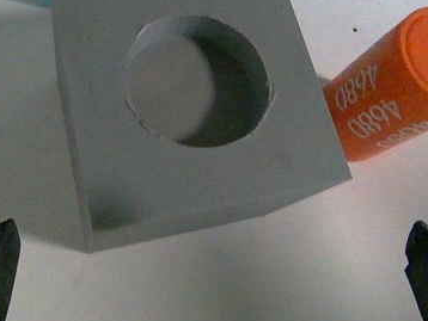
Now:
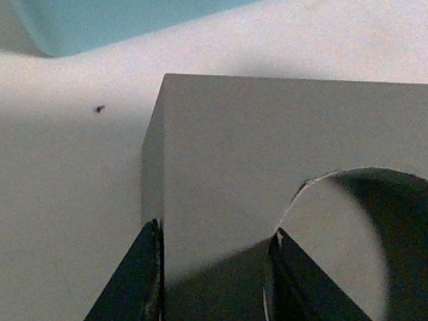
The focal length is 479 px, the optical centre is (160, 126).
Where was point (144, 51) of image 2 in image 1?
hidden
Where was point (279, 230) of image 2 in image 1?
on the gripper
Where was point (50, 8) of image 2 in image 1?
out of view
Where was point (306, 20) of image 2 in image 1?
hidden
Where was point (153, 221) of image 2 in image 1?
on the gripper
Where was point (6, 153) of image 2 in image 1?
[2, 67]
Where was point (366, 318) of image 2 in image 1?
on the gripper
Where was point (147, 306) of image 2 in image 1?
on the gripper
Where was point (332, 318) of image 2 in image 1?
on the gripper
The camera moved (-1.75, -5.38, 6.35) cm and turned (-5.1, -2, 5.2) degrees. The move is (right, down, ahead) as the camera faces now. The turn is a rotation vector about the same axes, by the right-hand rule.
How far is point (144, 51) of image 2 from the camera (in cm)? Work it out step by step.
In image 1: hidden, so can't triangulate
Estimated depth ≈ 19.1 cm
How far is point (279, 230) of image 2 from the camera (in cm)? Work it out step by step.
In image 1: it moves with the camera, so can't triangulate
Estimated depth ≈ 9.4 cm
